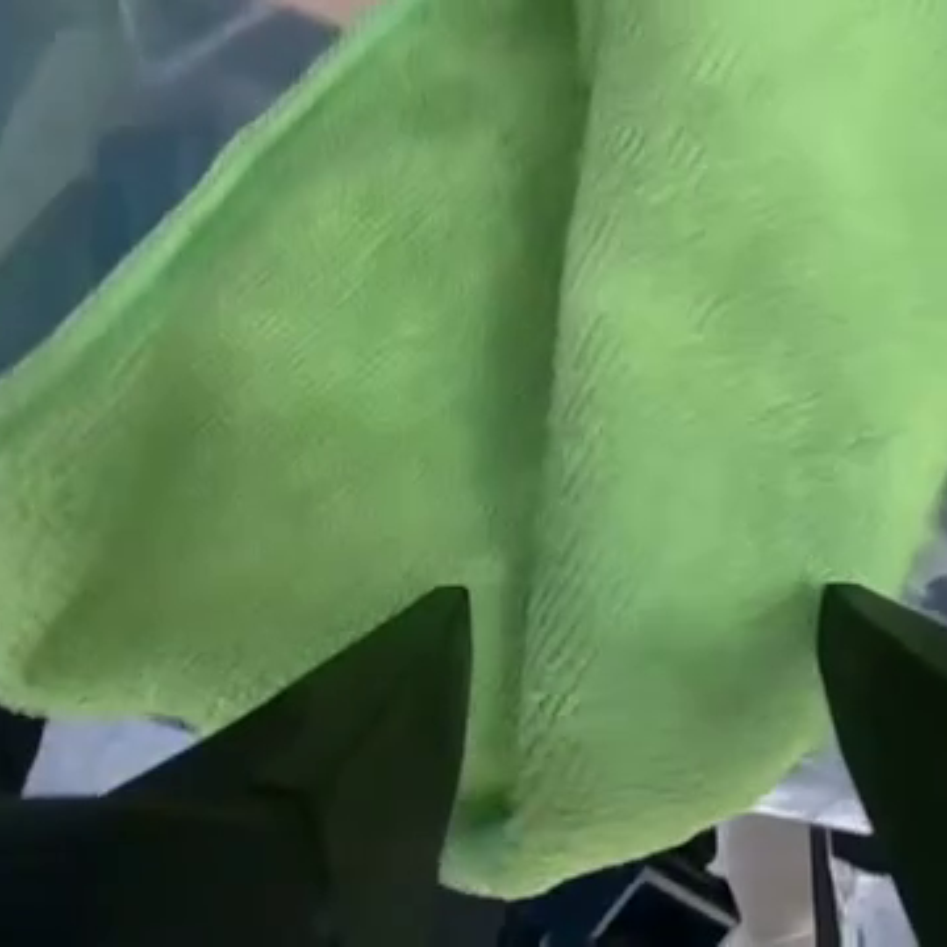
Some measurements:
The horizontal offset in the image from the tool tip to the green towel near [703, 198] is 6 mm right.
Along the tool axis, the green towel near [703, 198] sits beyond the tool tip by 20 mm.
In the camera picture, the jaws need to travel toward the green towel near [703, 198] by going up.
